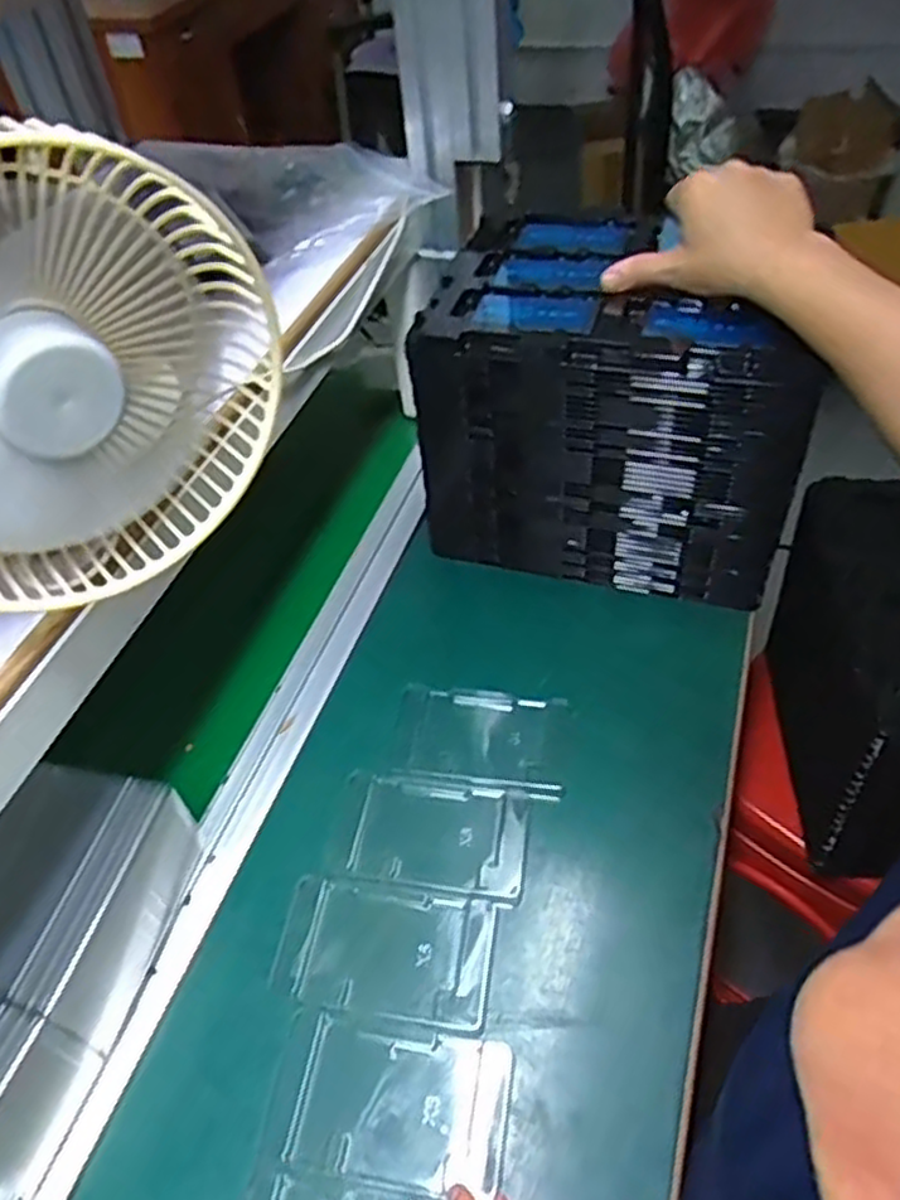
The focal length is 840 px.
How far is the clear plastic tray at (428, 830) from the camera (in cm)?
55.7
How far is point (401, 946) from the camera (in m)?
0.505
